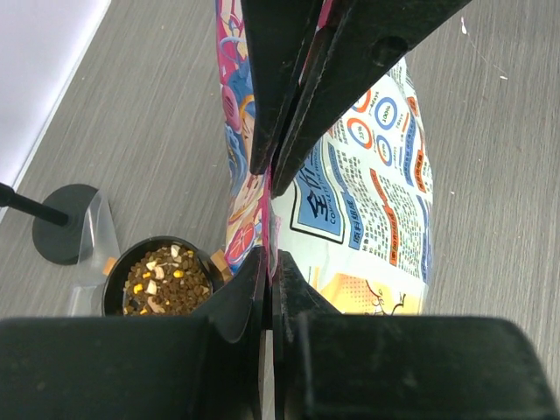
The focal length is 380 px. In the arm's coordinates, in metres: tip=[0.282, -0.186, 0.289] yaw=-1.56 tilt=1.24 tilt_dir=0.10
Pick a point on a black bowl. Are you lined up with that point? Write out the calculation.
Black bowl: pixel (113, 297)
Going straight down, the gripper lands at: (335, 316)
Error right in the image ≈ -0.240 m
Error up in the image ≈ 0.022 m
Image right, in the arm's axes = (cos(yaw), sin(yaw)) = (cos(-1.56), sin(-1.56)) = (0.011, -1.000)
Image up, in the arm's axes = (-sin(yaw), cos(yaw)) = (1.000, 0.011)
Move = error right × image right + error up × image up = -0.240 × (0.011, -1.000) + 0.022 × (1.000, 0.011) = (0.019, 0.240) m
Target = tip + move = (0.282, -0.186) + (0.019, 0.240) = (0.301, 0.054) m
Length of the move = √(0.019² + 0.240²) = 0.241 m
Lined up (within 0.02 m)? 0.241 ≥ 0.02, so no
